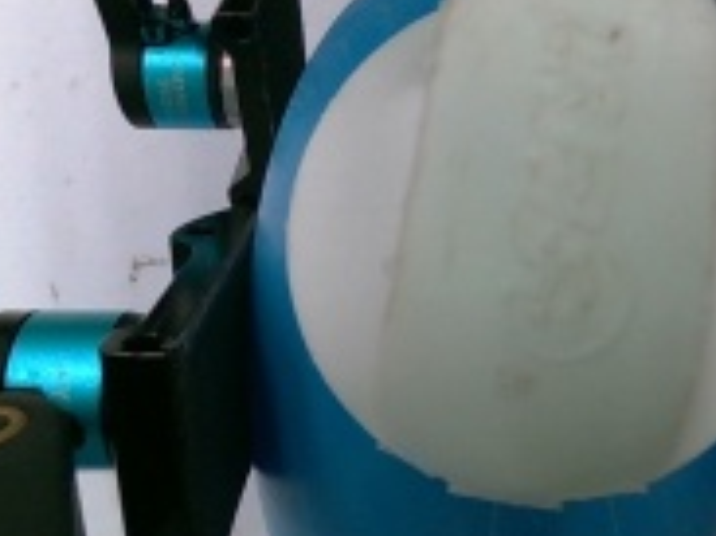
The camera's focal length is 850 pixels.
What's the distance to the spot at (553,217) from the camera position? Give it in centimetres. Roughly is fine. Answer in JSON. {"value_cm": 6}
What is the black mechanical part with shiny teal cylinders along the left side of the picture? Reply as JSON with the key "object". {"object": "robot gripper"}
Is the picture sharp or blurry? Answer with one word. Blurry
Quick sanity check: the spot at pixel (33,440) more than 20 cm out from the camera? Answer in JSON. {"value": false}
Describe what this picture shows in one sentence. A close-up of a rounded blue object with a big white area and a pale, embossed piece over it, next to black and teal gripper parts against a pale background.
